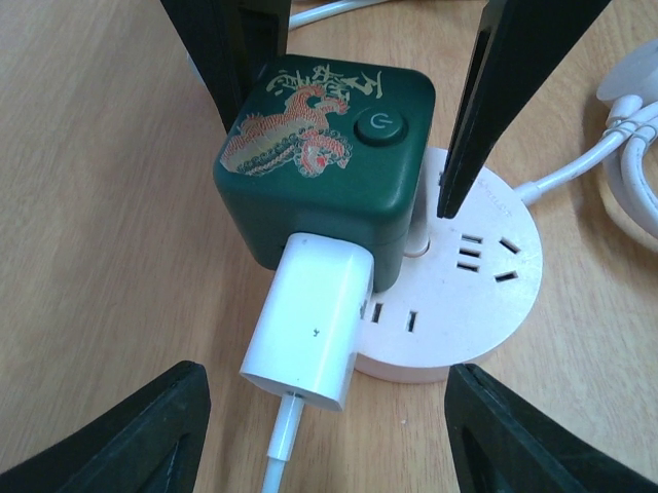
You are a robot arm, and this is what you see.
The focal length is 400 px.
In this picture, how far from the camera is the surface at [224, 337]? -> That's 0.177m.
Estimate the distance from the camera to the surface at [74, 234]. -> It's 0.209m away.
Give me the range from the camera to the surface at [382, 292]. -> Estimated at 0.147m.
